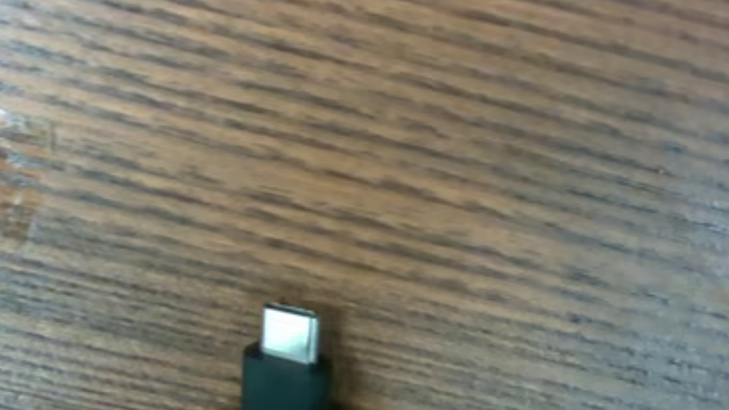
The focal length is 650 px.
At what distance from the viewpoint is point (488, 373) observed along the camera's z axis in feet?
0.30

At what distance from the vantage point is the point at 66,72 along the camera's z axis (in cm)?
7.8

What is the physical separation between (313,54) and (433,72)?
15 mm

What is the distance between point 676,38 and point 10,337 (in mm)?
95

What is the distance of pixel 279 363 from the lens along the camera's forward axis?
0.08 metres

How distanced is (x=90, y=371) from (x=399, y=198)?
0.05 meters

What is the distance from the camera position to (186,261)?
0.277 feet

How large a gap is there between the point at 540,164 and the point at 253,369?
4.6 cm

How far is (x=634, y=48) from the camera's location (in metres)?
0.08

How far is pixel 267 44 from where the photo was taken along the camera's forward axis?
0.08 m

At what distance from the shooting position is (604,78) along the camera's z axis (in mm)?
84

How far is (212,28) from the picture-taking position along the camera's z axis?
0.258ft

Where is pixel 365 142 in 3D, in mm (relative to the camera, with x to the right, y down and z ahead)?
(0, -8, 84)

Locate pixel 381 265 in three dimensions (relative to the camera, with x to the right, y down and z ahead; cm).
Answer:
(0.2, 0.8, 8.7)

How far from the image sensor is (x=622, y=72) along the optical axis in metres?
0.08

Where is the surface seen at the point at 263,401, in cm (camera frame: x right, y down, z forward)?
(-1.4, 2.6, 8.5)

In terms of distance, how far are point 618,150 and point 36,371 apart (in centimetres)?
8.4
